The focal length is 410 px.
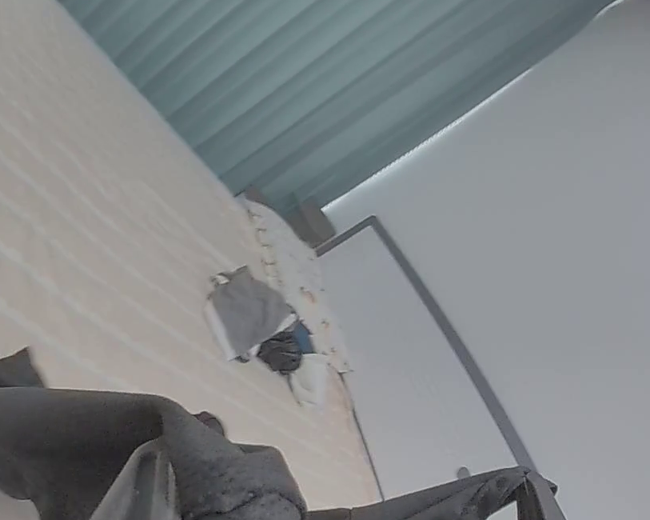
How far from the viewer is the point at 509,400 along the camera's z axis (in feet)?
4.112

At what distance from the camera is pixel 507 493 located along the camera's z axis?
0.261m

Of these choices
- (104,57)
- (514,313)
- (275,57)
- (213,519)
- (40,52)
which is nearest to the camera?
(213,519)

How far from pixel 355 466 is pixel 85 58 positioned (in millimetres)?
1467

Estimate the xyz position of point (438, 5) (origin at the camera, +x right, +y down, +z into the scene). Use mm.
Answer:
(602, -1165, 1819)

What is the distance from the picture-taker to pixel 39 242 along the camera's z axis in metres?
0.451

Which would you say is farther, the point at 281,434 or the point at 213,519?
the point at 281,434

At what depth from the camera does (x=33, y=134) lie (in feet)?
1.799

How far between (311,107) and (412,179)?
23.84 inches

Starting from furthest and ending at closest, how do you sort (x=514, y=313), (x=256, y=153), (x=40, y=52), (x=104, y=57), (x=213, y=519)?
(x=256, y=153) > (x=514, y=313) > (x=104, y=57) > (x=40, y=52) > (x=213, y=519)

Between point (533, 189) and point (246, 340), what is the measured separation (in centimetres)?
141.2

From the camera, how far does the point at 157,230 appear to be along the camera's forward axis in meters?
0.824

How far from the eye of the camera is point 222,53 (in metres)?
1.651

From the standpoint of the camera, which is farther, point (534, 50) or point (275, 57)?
point (534, 50)

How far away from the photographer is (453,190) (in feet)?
6.319

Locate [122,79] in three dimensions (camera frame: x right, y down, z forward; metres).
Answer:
(-0.655, -0.621, 1.209)

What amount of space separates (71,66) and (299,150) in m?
1.334

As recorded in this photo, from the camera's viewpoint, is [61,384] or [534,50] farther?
[534,50]

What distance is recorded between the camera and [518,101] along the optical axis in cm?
206.1

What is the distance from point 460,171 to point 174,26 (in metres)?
1.440

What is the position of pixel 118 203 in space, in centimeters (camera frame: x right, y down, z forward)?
(-38.8, -10.8, 72.0)

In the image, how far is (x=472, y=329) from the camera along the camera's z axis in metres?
1.467

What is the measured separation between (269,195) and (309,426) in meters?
1.401
